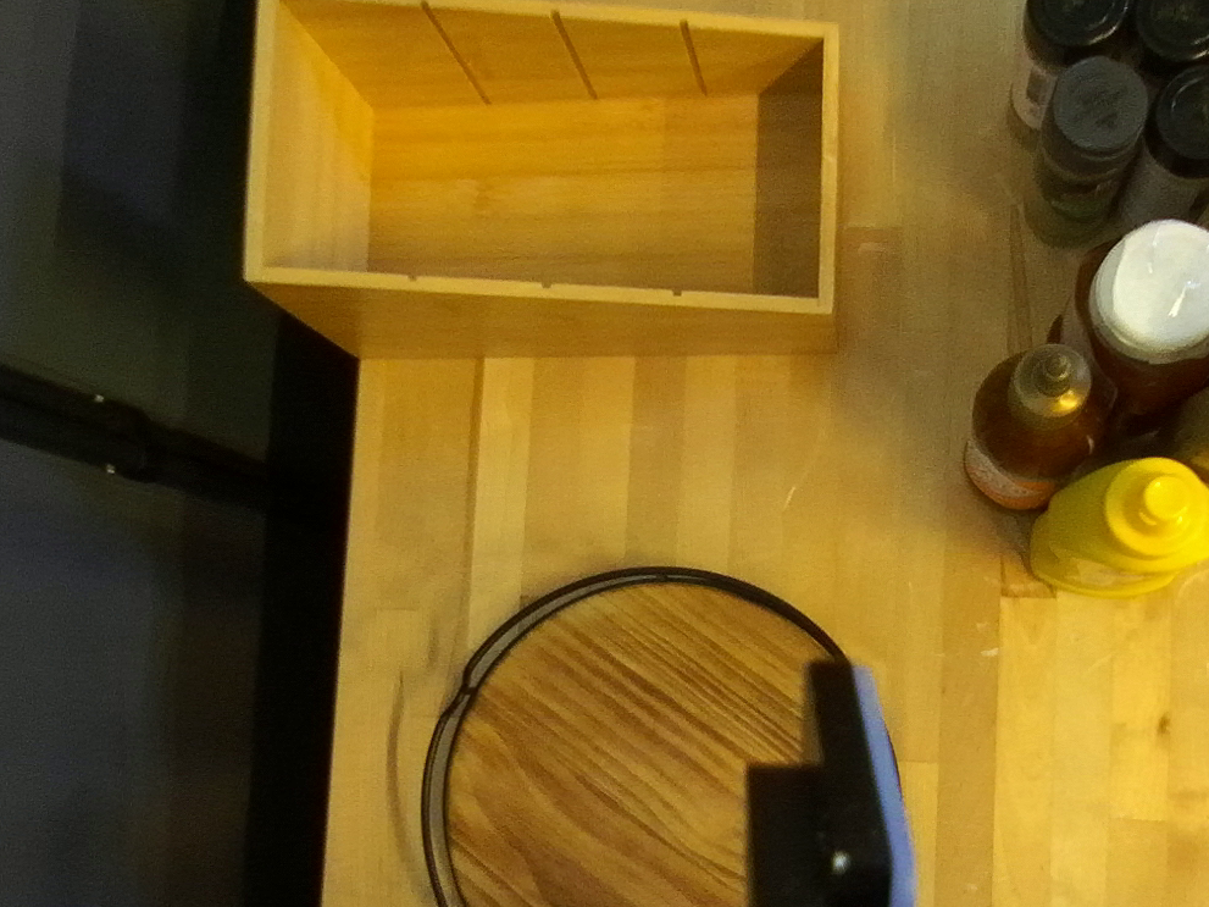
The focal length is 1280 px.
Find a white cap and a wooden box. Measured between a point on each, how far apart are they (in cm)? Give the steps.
White cap: pixel (1160, 300), depth ≈ 51.1 cm
Wooden box: pixel (542, 177), depth ≈ 70.1 cm
Gap in the image plane ≈ 29.4 cm
Depth gap = 70.1 - 51.1 = 19.0 cm
Total distance = √(gap in the image plane² + depth gap²) = √(29.4² + 19.0²) = 35.0 cm
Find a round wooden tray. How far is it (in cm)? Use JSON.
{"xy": [631, 695], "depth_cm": 65.4}
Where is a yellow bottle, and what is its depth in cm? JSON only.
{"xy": [1127, 525], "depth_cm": 51.7}
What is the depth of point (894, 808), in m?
0.120
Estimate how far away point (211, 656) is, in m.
0.854
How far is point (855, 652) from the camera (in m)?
0.665
